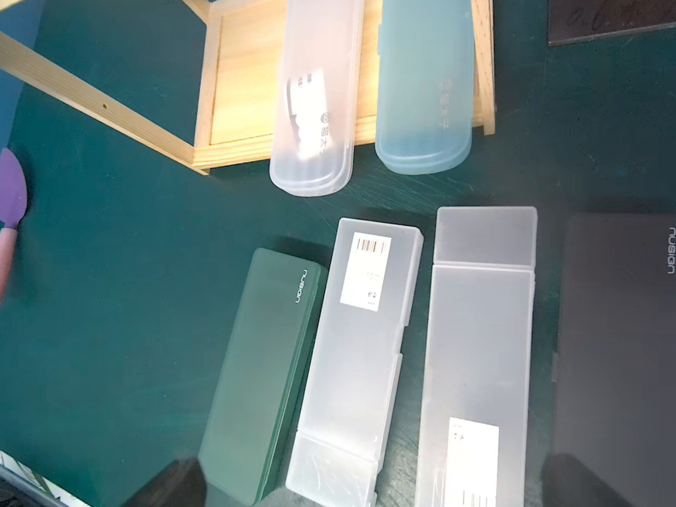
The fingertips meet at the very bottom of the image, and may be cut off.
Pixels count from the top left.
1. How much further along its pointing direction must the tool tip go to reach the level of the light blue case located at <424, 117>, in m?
0.241 metres
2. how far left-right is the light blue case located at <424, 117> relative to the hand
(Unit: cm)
4.5 centimetres right
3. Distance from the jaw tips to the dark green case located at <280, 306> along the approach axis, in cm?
21.6 centimetres
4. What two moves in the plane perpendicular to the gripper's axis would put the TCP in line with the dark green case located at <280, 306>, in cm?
7.6 centimetres left and 7.4 centimetres down
